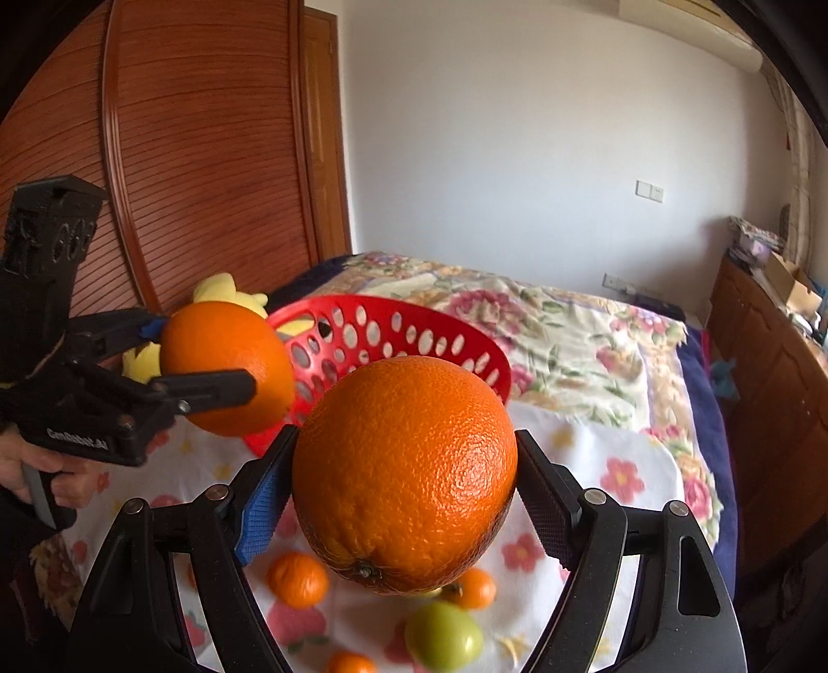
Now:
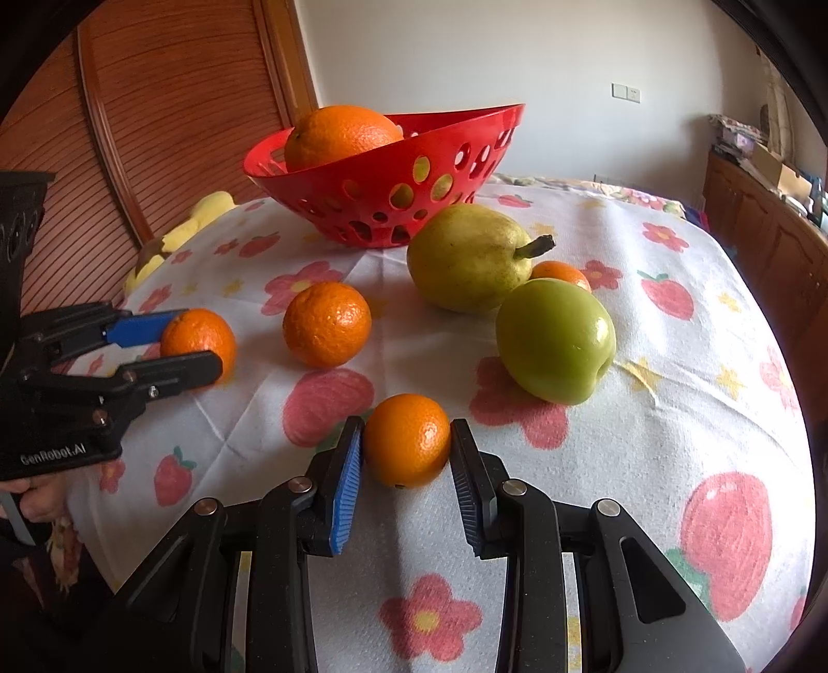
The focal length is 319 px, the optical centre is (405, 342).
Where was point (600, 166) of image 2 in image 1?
[611, 266]
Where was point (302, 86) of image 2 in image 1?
[332, 140]
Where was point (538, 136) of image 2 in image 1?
[555, 229]
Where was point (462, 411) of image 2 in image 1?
[378, 651]
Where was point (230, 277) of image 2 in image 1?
[222, 456]
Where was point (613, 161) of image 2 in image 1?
[626, 261]
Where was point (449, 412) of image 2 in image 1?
[370, 650]
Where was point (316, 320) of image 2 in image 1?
[289, 593]
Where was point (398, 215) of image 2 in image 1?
hidden
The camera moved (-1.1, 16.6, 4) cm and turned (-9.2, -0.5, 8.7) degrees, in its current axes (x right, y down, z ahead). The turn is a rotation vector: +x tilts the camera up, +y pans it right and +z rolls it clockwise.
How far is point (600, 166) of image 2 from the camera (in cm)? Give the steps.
Match in image 1: (611, 266)
Lens distortion: too large to triangulate
Depth ≈ 142.6 cm
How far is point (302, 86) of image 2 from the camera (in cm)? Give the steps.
Match in image 1: (332, 140)
Lens distortion: too large to triangulate
Depth ≈ 151.0 cm
